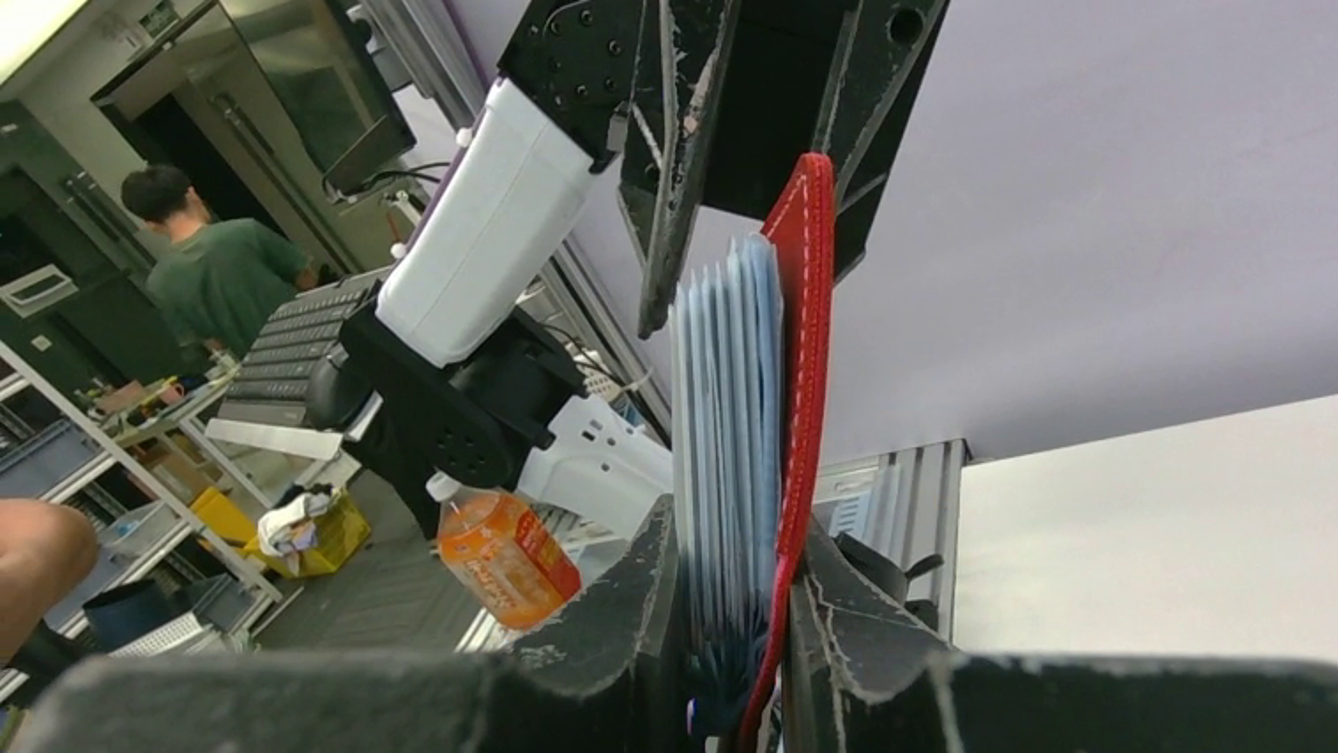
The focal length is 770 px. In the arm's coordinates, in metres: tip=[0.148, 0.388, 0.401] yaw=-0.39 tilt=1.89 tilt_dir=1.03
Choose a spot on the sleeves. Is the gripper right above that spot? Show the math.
Sleeves: pixel (725, 425)
Going straight down, the gripper lands: below the image
Error right in the image ≈ 0.013 m
Error up in the image ≈ -0.023 m (measured parallel to the ground, though from here the point appears above the landing spot)
Image right, in the arm's axes = (cos(yaw), sin(yaw)) = (cos(-0.39), sin(-0.39)) = (0.925, -0.380)
Image up, in the arm's axes = (-sin(yaw), cos(yaw)) = (0.380, 0.925)
Move = error right · image right + error up · image up = 0.013 · (0.925, -0.380) + (-0.023) · (0.380, 0.925) = (0.003, -0.026) m
New position = tip + move = (0.148, 0.388) + (0.003, -0.026) = (0.151, 0.362) m
Length of the move = √(0.003² + (-0.026)²) = 0.026 m
Lined up (within 0.02 m)? 0.026 ≥ 0.02, so no
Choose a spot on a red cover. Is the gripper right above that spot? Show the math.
Red cover: pixel (812, 354)
Going straight down, the gripper lands: below the image
Error right in the image ≈ 0.028 m
Error up in the image ≈ -0.022 m (measured parallel to the ground, though from here the point appears above the landing spot)
Image right, in the arm's axes = (cos(yaw), sin(yaw)) = (cos(-0.39), sin(-0.39)) = (0.925, -0.380)
Image up, in the arm's axes = (-sin(yaw), cos(yaw)) = (0.380, 0.925)
Move = error right · image right + error up · image up = 0.028 · (0.925, -0.380) + (-0.022) · (0.380, 0.925) = (0.018, -0.031) m
New position = tip + move = (0.148, 0.388) + (0.018, -0.031) = (0.166, 0.357) m
Length of the move = √(0.018² + (-0.031)²) = 0.036 m
Lined up (within 0.02 m)? 0.036 ≥ 0.02, so no
